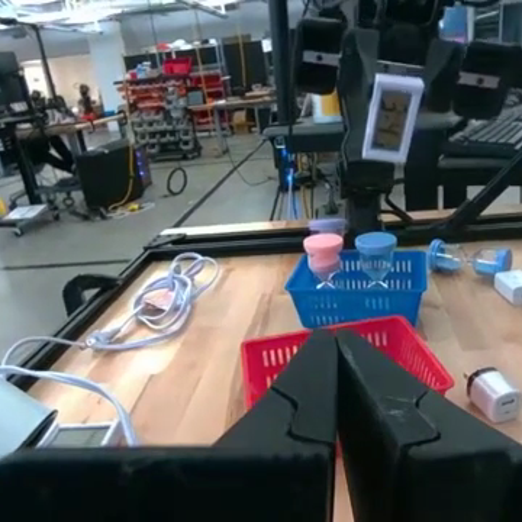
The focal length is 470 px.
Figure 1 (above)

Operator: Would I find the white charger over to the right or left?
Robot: Right.
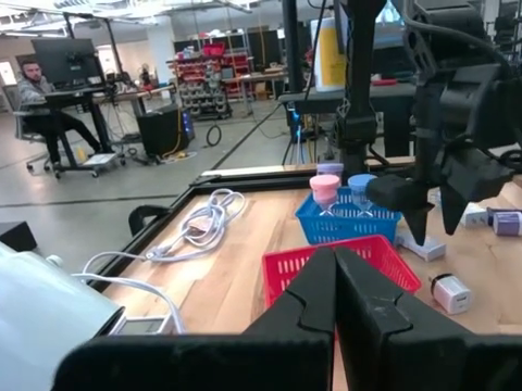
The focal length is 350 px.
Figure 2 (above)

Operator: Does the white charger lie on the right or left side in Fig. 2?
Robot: Right.
